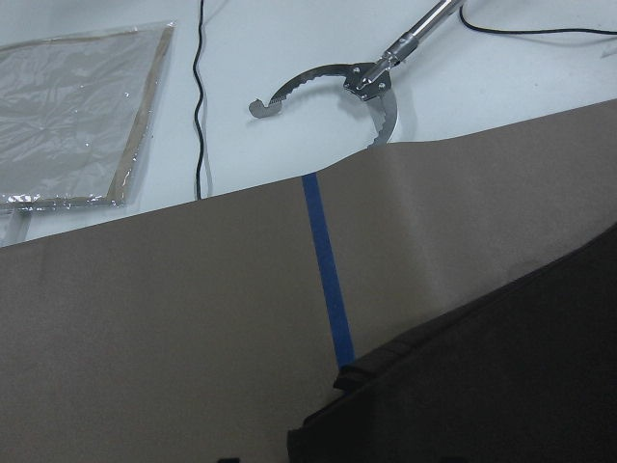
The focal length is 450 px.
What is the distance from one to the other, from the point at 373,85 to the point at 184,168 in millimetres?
212

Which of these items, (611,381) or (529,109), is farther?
(529,109)

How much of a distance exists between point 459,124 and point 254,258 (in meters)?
0.27

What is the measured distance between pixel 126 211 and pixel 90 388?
9.07 inches

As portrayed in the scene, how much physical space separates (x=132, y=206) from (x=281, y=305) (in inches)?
10.30

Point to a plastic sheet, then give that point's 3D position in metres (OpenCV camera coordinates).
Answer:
[76, 116], at (-0.273, -0.139, 0.527)

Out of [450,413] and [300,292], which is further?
[300,292]

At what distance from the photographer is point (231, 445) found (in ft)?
0.77

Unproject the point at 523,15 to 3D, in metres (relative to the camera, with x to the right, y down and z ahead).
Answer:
(0.236, -0.241, 0.493)

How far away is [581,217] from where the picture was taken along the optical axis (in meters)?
0.26

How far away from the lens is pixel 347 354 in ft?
0.80

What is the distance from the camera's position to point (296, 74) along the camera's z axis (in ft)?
1.68

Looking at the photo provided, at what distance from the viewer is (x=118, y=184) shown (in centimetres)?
46.1

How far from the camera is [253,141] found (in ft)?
1.55

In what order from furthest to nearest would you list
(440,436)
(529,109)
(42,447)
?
(529,109) → (42,447) → (440,436)

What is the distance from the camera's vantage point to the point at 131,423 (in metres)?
0.25

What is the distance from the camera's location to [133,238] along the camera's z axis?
309mm

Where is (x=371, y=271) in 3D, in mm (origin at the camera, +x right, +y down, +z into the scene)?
(37, 22, 265)
